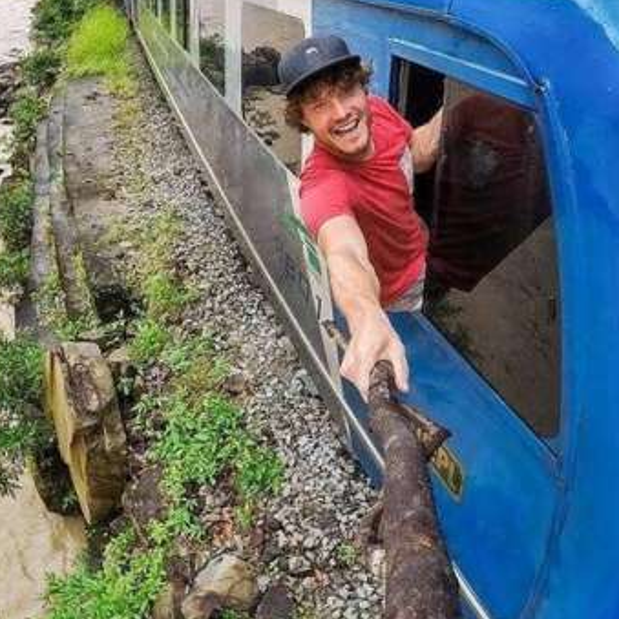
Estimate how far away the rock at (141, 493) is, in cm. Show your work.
Edges: (143, 467), (143, 526)
Physical size: about 32.4 cm
Size in the image = 526 - 467 = 59 px
Focal length: about 750 px
Distance = focal length * physical size / size in the image = 750 * 32.4 / 59 = 411.9 cm
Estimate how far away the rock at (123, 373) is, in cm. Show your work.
Edges: (115, 348), (132, 394)
Physical size: about 32.3 cm
Size in the image = sqrt((132 - 115)^2 + (394 - 348)^2) = 49 px
Distance = focal length * physical size / size in the image = 750 * 32.3 / 49 = 494.4 cm
